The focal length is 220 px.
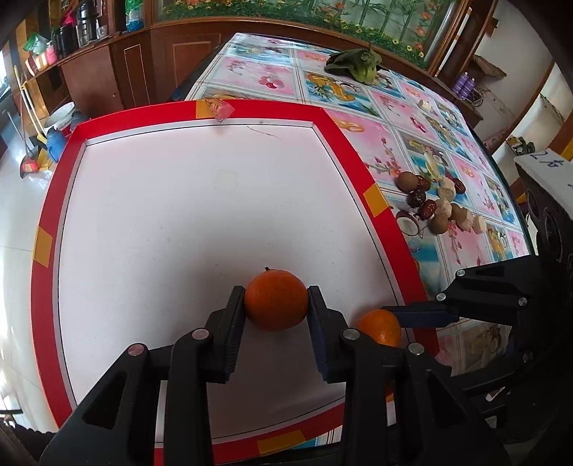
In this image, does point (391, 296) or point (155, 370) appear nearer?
point (155, 370)

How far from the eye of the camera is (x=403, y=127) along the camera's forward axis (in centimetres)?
29.8

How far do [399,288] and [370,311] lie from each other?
0.034 metres

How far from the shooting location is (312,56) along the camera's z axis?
1.288ft

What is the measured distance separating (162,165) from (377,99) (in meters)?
0.399

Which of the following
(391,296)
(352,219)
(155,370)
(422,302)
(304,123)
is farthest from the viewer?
(304,123)

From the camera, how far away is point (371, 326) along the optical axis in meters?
0.118

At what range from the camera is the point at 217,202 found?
156 millimetres

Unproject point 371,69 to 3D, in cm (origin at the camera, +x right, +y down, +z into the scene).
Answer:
(19.5, -33.6, 32.3)

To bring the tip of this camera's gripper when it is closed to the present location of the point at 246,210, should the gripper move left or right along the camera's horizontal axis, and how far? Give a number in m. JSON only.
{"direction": "left", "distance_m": 0.021}

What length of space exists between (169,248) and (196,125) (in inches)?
5.12

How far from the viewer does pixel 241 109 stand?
0.192 m

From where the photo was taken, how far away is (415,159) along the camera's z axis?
261 mm

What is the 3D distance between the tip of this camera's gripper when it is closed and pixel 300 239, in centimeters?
4.5

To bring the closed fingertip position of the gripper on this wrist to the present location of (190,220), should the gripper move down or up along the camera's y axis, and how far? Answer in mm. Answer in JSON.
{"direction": "up", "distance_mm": 45}

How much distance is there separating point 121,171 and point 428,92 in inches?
31.21

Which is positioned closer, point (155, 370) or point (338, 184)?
point (155, 370)

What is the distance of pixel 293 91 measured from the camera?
27.7 cm

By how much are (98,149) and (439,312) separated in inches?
12.13

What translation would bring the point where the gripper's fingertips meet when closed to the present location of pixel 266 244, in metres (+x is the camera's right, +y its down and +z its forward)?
(-0.006, -0.028, 0.019)

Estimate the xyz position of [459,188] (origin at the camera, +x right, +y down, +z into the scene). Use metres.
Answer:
(0.281, -0.071, 0.243)

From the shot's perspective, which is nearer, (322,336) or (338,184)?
(322,336)

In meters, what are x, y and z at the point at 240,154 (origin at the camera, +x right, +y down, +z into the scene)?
(-0.031, -0.071, 0.183)

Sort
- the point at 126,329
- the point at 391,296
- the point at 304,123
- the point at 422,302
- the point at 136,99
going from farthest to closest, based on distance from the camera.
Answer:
1. the point at 136,99
2. the point at 304,123
3. the point at 391,296
4. the point at 422,302
5. the point at 126,329

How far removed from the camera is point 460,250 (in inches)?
7.84

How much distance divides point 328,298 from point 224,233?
83mm

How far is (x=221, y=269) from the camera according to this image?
0.134 m
